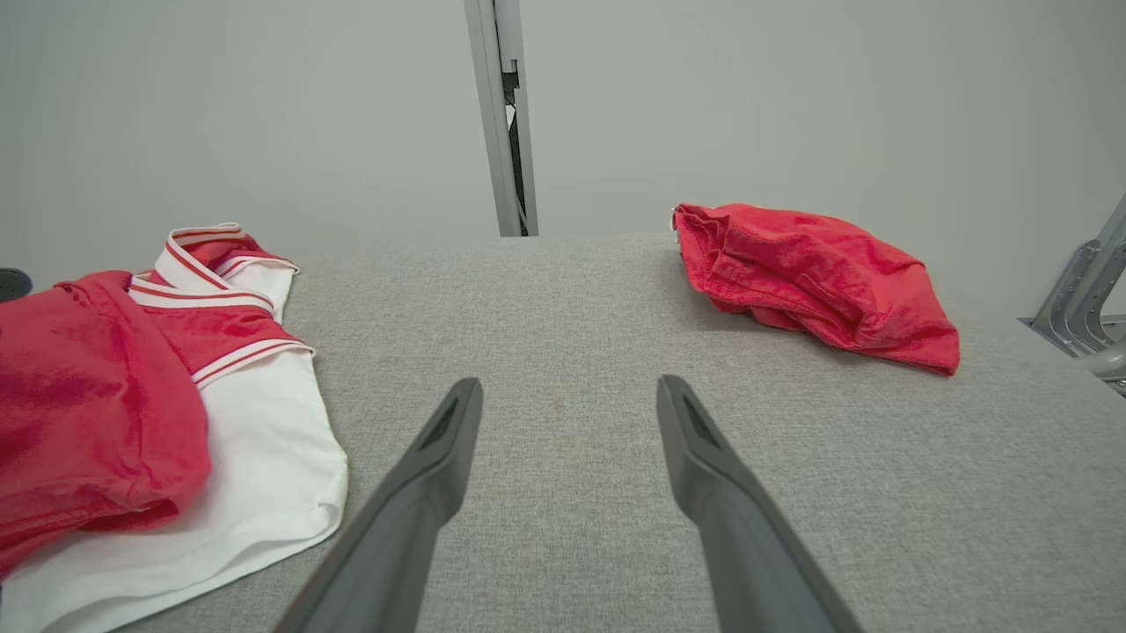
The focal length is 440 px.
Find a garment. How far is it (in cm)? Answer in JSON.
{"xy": [792, 266], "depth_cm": 24.6}
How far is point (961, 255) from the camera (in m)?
0.737
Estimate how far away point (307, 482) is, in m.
0.189
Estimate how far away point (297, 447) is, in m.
0.199
